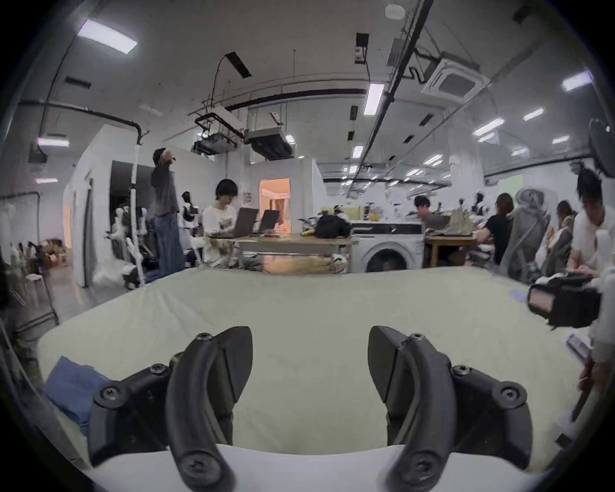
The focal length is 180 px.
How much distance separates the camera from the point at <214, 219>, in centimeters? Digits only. 160.8
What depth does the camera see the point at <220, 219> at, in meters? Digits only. 1.634
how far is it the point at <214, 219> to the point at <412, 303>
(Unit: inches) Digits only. 67.5
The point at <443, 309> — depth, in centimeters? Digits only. 47.1
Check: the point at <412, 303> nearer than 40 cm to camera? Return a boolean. false
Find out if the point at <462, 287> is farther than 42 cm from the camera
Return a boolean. true
